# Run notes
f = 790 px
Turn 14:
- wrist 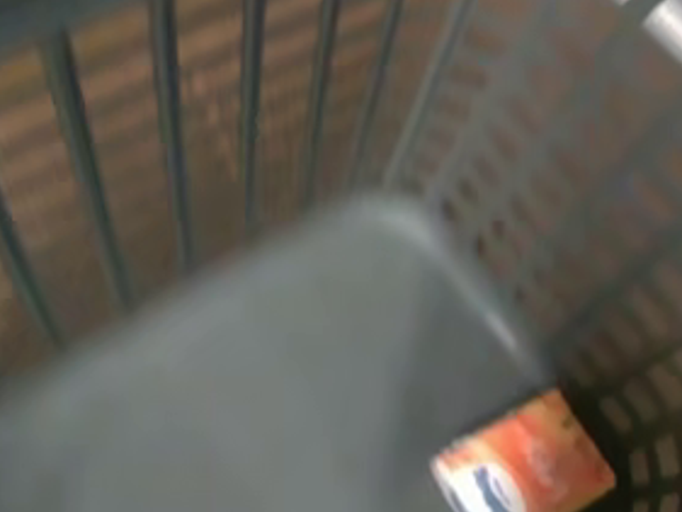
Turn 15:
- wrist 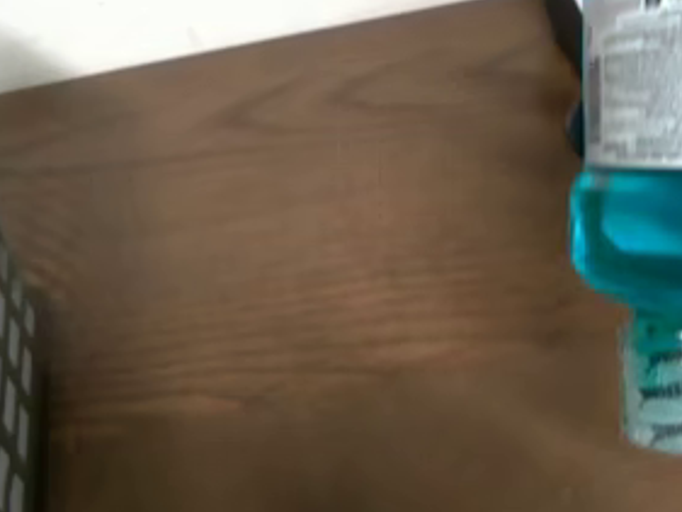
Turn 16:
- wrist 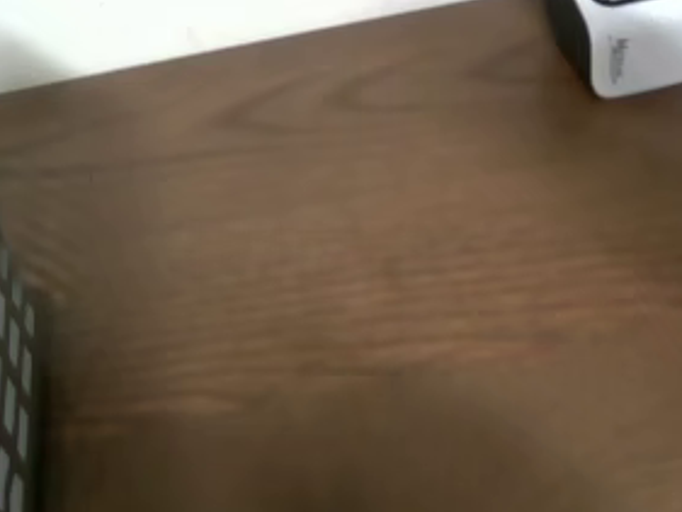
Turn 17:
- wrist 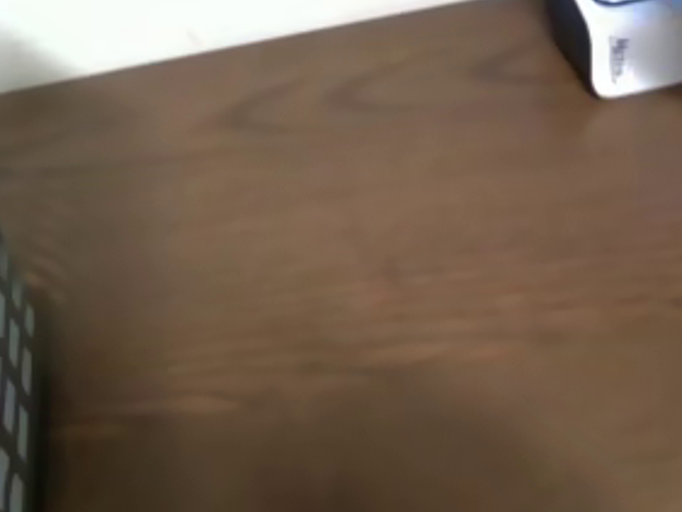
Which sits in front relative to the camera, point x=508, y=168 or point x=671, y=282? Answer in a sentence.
Between point x=671, y=282 and point x=508, y=168, the nearer to the camera turns out to be point x=671, y=282.
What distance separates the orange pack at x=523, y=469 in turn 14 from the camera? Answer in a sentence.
Judging by eye, the orange pack at x=523, y=469 in turn 14 is 16.1 inches from the camera.
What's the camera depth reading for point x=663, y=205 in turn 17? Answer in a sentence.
Seen from the camera, point x=663, y=205 in turn 17 lies at a depth of 19.1 inches.
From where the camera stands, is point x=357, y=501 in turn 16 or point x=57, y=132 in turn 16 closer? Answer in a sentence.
Of point x=357, y=501 in turn 16 and point x=57, y=132 in turn 16, nearest the camera position is point x=357, y=501 in turn 16.
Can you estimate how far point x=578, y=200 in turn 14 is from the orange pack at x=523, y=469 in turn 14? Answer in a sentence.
The 3D distance between the orange pack at x=523, y=469 in turn 14 and point x=578, y=200 in turn 14 comes to 5.5 inches.
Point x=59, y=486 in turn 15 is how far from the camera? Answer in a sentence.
Looking through the camera, point x=59, y=486 in turn 15 is about 16.3 inches away.
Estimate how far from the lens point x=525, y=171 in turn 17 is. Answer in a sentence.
Point x=525, y=171 in turn 17 has a depth from the camera of 20.5 inches.
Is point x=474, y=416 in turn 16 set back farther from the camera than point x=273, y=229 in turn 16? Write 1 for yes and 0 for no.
0
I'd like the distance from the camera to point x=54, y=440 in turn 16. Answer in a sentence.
Point x=54, y=440 in turn 16 sits 17.0 inches from the camera.
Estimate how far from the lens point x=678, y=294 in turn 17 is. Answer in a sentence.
The photo places point x=678, y=294 in turn 17 at a depth of 17.4 inches.
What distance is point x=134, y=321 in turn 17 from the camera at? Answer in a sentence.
From where the picture was taken, point x=134, y=321 in turn 17 is about 18.9 inches away.
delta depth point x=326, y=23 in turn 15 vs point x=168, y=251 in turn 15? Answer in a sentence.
Seen from the camera, point x=326, y=23 in turn 15 lies further off than point x=168, y=251 in turn 15 by about 5.8 inches.
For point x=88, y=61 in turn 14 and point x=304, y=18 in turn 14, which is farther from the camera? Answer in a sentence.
From the camera's viewpoint, the farther of point x=88, y=61 in turn 14 and point x=304, y=18 in turn 14 is point x=304, y=18 in turn 14.
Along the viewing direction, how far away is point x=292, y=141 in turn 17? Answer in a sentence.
The distance from the camera to point x=292, y=141 in turn 17 is 22.4 inches.
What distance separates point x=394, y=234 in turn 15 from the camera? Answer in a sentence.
The depth of point x=394, y=234 in turn 15 is 19.6 inches.
